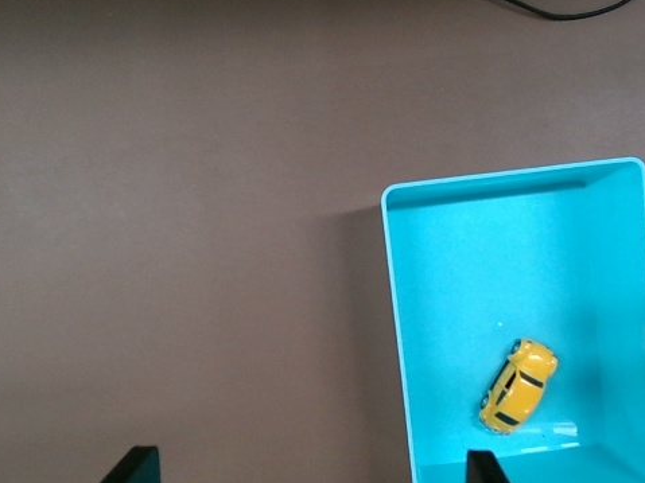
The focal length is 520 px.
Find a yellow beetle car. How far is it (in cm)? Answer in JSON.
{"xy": [515, 394], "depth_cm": 55.4}
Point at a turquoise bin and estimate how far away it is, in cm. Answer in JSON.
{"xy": [539, 253], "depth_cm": 57.9}
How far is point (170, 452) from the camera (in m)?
0.590
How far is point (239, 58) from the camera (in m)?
0.556
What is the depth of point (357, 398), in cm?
58.8
